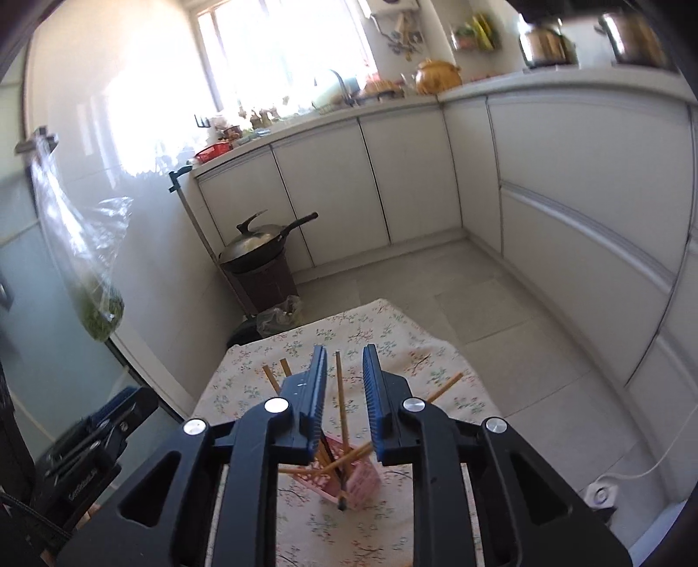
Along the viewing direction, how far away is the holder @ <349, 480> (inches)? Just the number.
9.7
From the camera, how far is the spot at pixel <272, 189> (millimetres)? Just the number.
1137
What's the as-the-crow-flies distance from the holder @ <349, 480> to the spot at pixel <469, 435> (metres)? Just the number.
0.252
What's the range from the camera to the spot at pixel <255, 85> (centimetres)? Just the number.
133.5
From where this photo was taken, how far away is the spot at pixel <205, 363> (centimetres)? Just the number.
86.3
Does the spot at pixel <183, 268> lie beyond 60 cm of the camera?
yes
